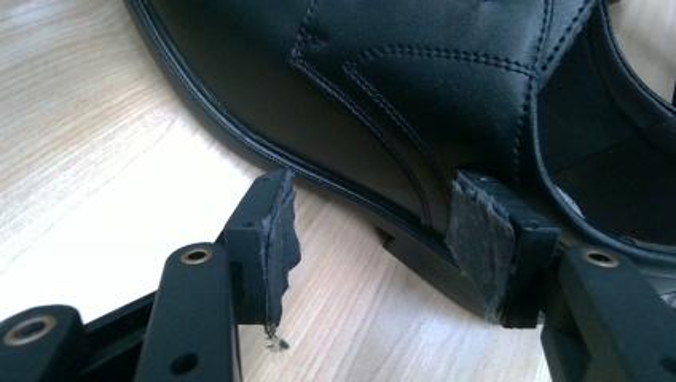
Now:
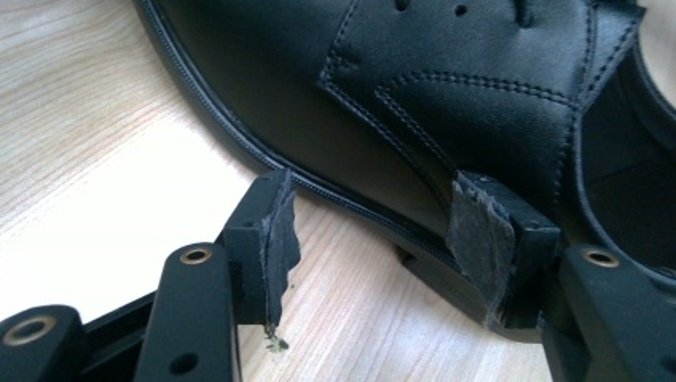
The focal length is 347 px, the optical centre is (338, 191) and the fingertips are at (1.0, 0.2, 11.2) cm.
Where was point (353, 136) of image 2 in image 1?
[327, 112]
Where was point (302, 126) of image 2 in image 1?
[279, 105]
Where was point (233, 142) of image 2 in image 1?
[215, 124]
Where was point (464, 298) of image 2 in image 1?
[443, 279]
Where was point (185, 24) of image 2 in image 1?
[167, 8]
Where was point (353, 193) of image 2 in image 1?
[332, 172]
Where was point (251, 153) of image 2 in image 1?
[231, 134]
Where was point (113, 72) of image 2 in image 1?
[100, 57]
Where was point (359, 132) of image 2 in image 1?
[330, 108]
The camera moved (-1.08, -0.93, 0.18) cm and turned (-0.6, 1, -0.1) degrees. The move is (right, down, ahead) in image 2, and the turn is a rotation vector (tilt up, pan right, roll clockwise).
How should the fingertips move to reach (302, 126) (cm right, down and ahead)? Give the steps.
In image 1: (279, 105)
Lens distortion: small
With the camera's turn undone = (279, 105) rotated by (0.6, -1, 0.1) degrees = (273, 101)
Shift in x = 273 - 302 = -29 px
Pixels from centre = 273 - 338 = -65 px
Depth = (focal length * move right - pixels from centre * move ahead) / shift = (347 * (-1.08) - (-65) * 0.18) / (-29) = (-374.76 - (-11.7)) / (-29) = -363.06 / (-29) = 12.5 cm
Right of the camera = (x - centre x) * depth / focal length = (302 - 338) * 12.5 / 347 = -1.3 cm
Down from the camera = (y - centre y) * depth / focal length = (126 - 191) * 12.5 / 347 = -2.3 cm
Offset = (right, down, depth) - fingertips = (-1.3, -2.3, 12.5) - (1.0, 0.2, 11.2) = (-2.3, -2.5, 1.3) cm
Would closing now pinch that exact spot? no
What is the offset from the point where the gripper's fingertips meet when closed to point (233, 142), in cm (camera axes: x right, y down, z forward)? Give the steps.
In image 1: (215, 124)
Lens distortion: small
With the camera's turn undone = (215, 124) rotated by (0.6, -1, 0.1) degrees = (208, 120)
Shift in x = 208 - 233 = -25 px
Pixels from centre = 208 - 338 = -130 px
Depth = (focal length * move right - pixels from centre * move ahead) / shift = (347 * (-1.08) - (-130) * 0.18) / (-25) = (-374.76 - (-23.4)) / (-25) = -351.36 / (-25) = 14.1 cm
Right of the camera = (x - centre x) * depth / focal length = (233 - 338) * 14.1 / 347 = -4.3 cm
Down from the camera = (y - centre y) * depth / focal length = (142 - 191) * 14.1 / 347 = -2.0 cm
Offset = (right, down, depth) - fingertips = (-4.3, -2.0, 14.1) - (1.0, 0.2, 11.2) = (-5.3, -2.2, 2.9) cm
Would closing now pinch that exact spot? no
